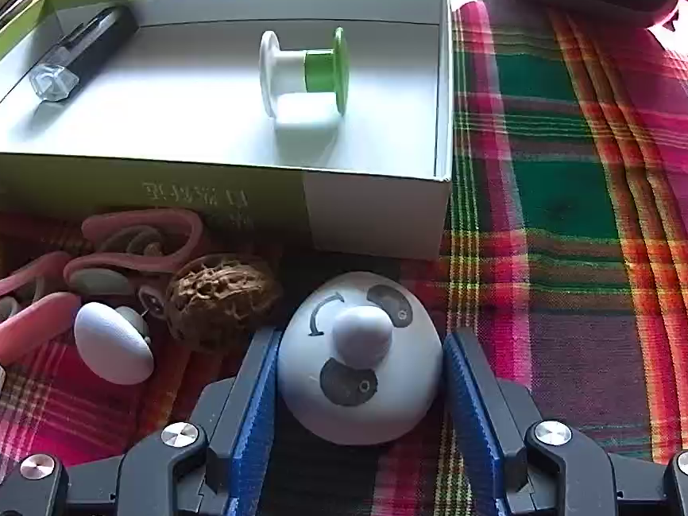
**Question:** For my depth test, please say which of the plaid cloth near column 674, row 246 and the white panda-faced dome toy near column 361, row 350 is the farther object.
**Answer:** The plaid cloth.

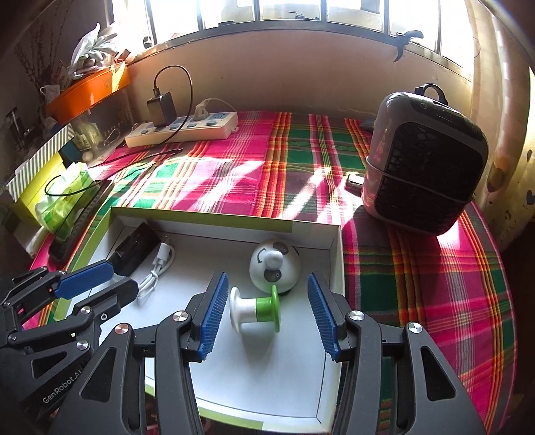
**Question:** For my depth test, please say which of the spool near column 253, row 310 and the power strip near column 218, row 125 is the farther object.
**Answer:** The power strip.

